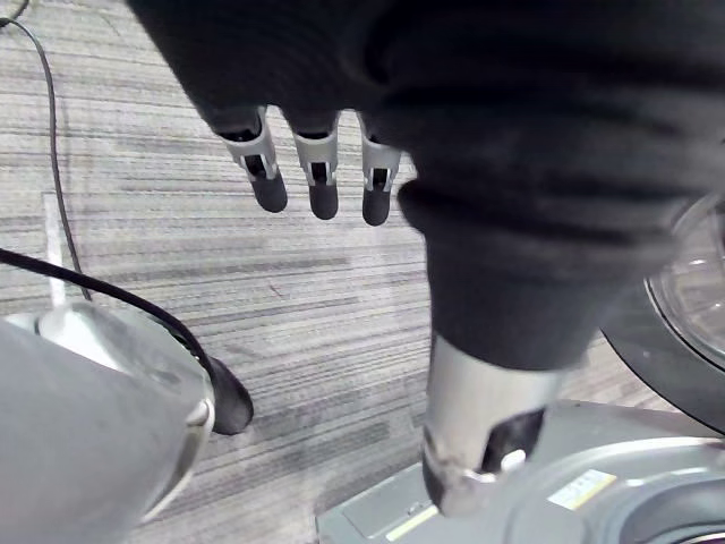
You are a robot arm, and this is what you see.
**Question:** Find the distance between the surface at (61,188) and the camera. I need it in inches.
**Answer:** 17.1 inches

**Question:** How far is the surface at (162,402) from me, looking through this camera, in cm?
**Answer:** 20.9 centimetres

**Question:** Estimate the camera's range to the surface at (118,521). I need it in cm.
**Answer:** 15.6 centimetres

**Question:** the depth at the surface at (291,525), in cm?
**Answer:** 48.6 centimetres

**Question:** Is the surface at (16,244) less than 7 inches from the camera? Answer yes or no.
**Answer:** no

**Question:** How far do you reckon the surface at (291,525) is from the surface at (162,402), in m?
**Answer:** 0.384 metres

